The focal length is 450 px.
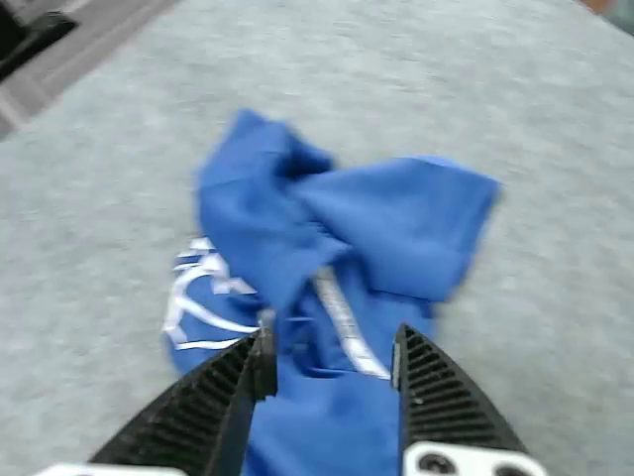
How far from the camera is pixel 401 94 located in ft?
0.980

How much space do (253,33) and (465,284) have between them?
0.716 ft

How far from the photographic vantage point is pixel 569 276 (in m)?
0.266

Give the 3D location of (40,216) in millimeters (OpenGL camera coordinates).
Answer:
(-170, 11, -290)

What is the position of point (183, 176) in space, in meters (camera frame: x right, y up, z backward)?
(-0.079, 0.038, -0.292)

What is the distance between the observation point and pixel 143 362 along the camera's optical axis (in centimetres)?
26.5

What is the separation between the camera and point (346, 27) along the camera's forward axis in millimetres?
311

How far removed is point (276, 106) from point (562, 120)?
0.183 metres

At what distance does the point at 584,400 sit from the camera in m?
0.250

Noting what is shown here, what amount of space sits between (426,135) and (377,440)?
184 mm

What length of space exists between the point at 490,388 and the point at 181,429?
8.60 inches

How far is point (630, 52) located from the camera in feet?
0.968

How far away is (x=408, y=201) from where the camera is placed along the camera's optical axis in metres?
0.271

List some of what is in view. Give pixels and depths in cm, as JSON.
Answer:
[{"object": "blue shirt", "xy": [376, 228], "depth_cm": 26.1}]

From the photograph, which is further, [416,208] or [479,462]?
[416,208]

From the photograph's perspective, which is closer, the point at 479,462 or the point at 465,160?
the point at 479,462

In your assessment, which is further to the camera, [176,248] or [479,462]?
[176,248]

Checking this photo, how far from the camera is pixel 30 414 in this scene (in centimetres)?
26.4
